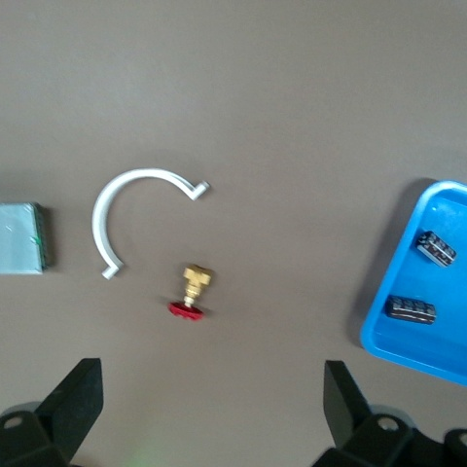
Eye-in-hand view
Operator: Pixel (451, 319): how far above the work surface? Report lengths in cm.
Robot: Roughly 0.0 centimetres.
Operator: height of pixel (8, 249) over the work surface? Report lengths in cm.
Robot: Roughly 3.1 centimetres.
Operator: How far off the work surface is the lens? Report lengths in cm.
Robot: Roughly 53.0 centimetres.
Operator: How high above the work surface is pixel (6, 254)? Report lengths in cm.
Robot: Roughly 3.1 centimetres.
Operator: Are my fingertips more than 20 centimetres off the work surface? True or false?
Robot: True.
